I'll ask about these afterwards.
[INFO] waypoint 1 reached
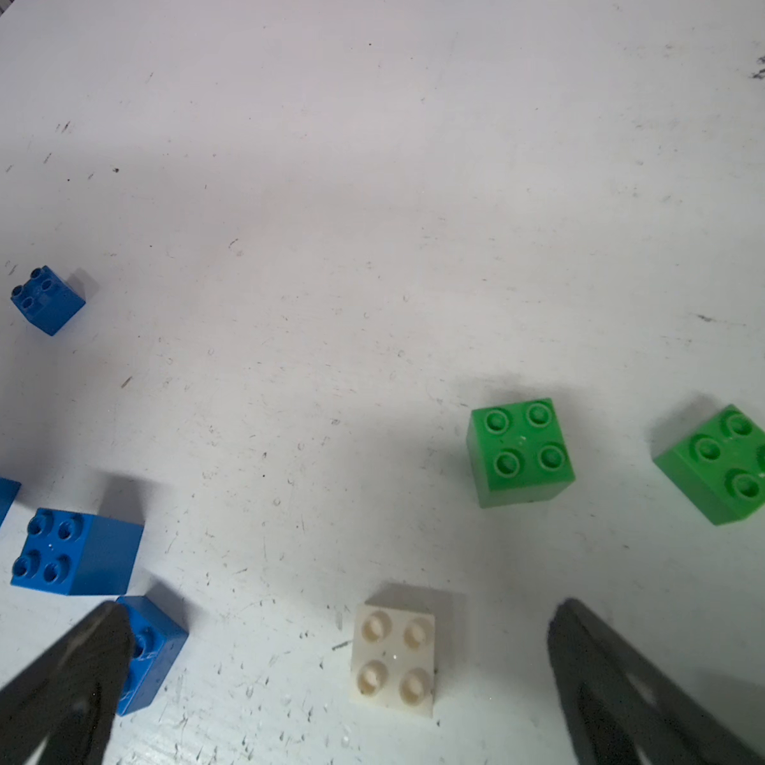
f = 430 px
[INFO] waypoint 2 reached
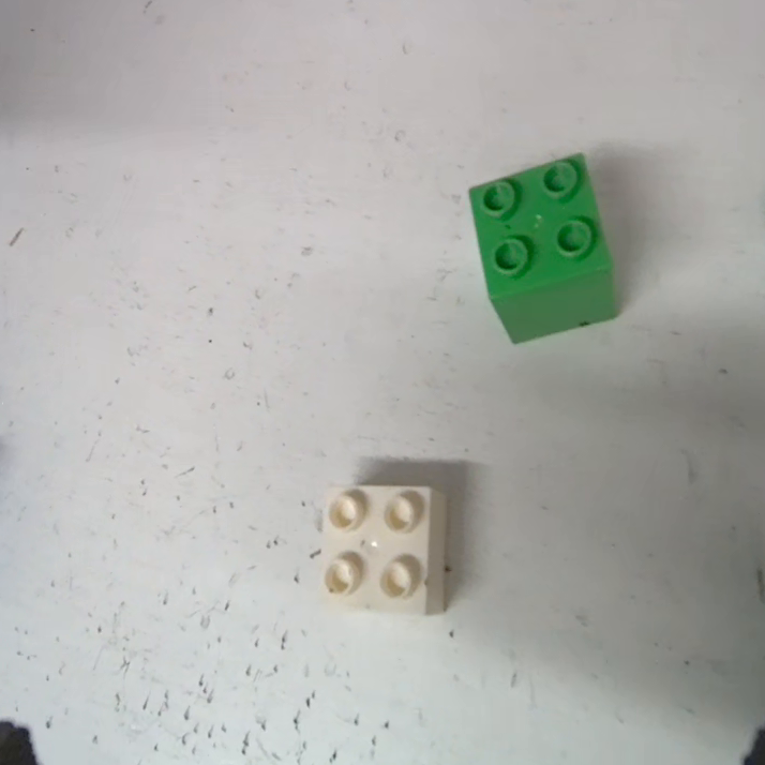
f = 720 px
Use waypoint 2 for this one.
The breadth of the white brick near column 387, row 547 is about 3.5 cm.
